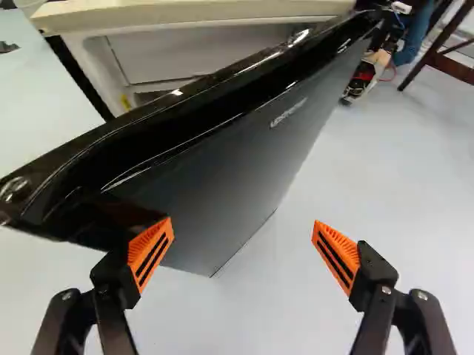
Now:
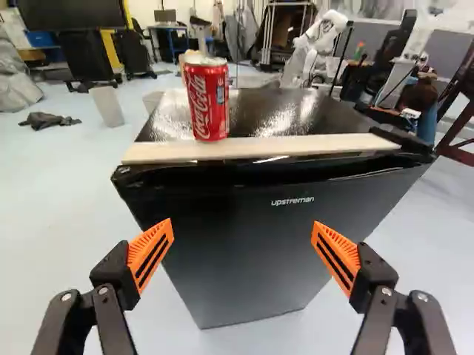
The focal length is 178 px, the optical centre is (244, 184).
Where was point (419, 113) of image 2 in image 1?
[410, 8]
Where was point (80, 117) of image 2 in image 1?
[17, 42]
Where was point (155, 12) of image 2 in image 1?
out of view
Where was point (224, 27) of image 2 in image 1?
out of view
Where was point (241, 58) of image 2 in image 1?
out of view
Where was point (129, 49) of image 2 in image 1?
out of view
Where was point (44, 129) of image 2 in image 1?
out of view
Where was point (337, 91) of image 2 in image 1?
out of view
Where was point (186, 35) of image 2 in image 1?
out of view
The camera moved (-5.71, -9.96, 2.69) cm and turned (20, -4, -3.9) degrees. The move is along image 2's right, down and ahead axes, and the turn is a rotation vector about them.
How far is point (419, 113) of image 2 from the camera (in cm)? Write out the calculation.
In image 1: (410, 8)
Lens distortion: too large to triangulate
Depth ≈ 104.6 cm
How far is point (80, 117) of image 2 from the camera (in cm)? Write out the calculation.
In image 1: (17, 42)
Lens distortion: too large to triangulate
Depth ≈ 231.6 cm
